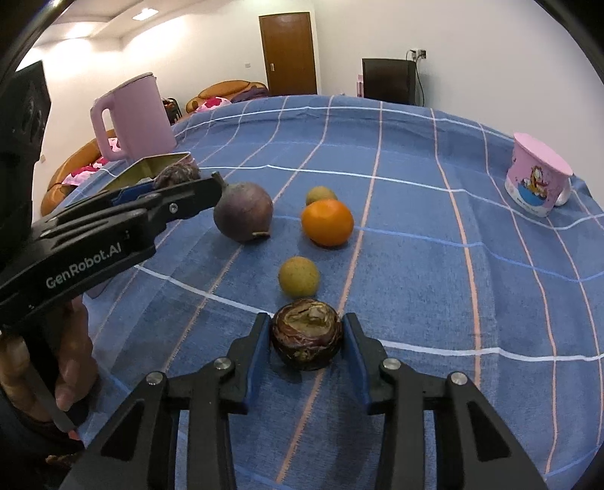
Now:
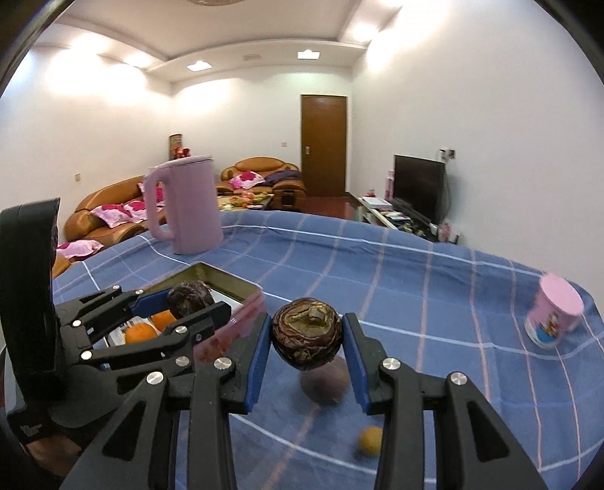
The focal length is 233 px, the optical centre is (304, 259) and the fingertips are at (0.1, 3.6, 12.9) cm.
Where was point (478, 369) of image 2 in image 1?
[449, 211]
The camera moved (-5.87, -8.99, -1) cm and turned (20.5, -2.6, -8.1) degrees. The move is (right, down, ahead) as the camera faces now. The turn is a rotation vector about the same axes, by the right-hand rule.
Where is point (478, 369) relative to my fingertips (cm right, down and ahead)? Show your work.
Match in image 1: (449, 211)
Lens distortion: too large to triangulate
Depth ≈ 19.3 cm
Right of the camera ≈ 20.7 cm
Down from the camera ≈ 13.1 cm
From the fingertips = (right, down, depth) - fingertips = (20.7, 13.1, 19.3) - (0.1, 3.6, 12.9) = (20.6, 9.5, 6.4) cm
Between the fingers? no
